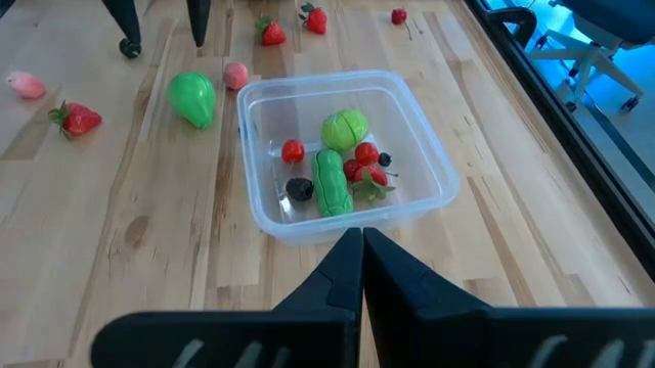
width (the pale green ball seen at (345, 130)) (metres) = 0.052
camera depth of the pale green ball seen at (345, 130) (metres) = 0.340
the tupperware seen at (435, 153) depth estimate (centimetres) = 29.6
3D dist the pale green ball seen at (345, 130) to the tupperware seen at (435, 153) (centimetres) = 9.5
